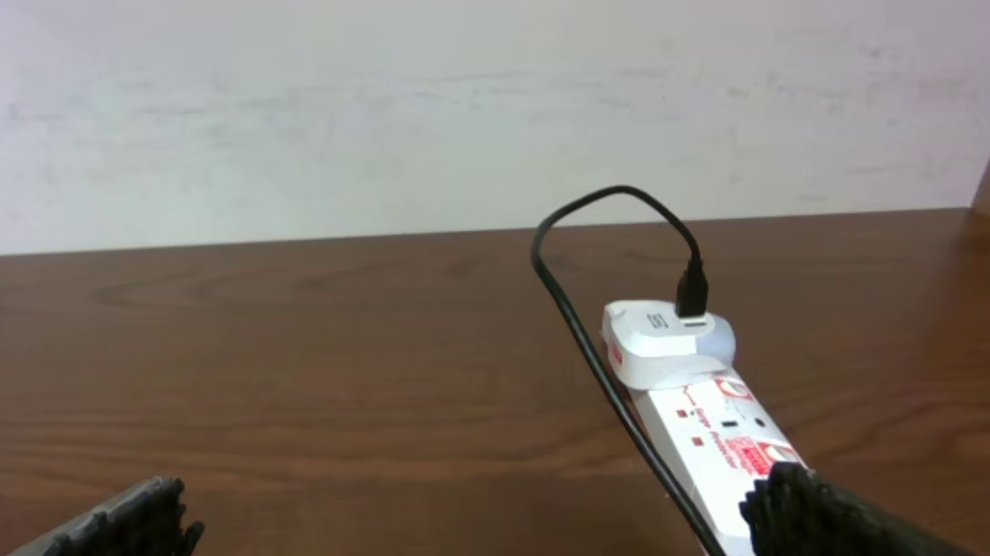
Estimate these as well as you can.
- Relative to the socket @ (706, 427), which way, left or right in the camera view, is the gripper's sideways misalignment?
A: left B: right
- A
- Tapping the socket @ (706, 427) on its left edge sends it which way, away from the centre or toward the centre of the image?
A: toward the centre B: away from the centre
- B
